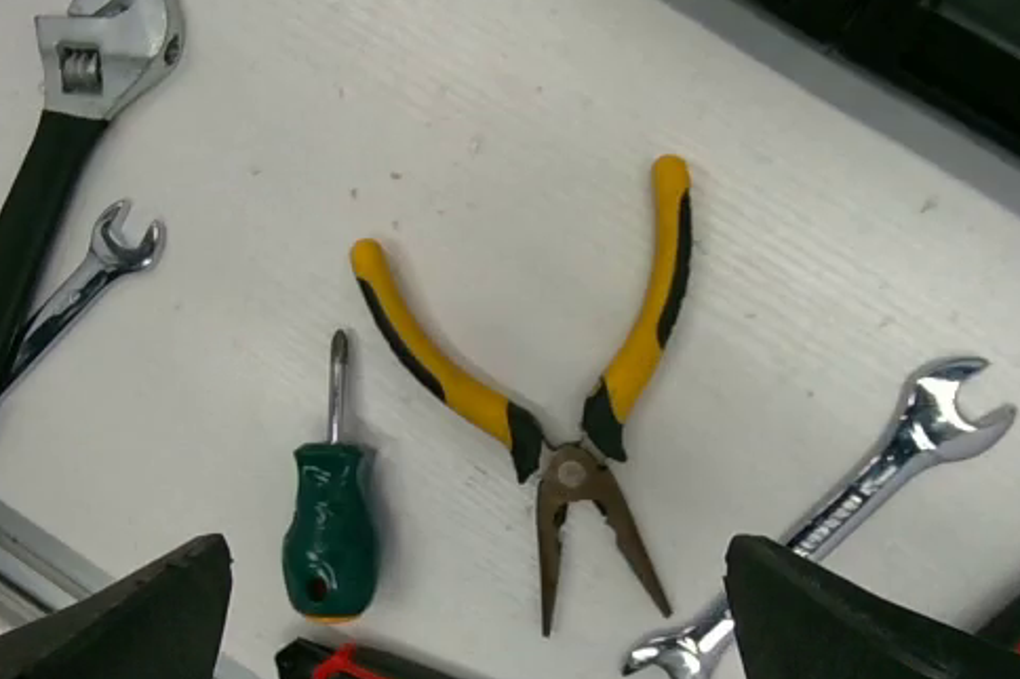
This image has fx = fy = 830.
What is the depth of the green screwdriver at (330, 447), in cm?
28.3
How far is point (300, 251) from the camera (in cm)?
28.6
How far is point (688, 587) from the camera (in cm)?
28.3
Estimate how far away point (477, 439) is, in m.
0.286
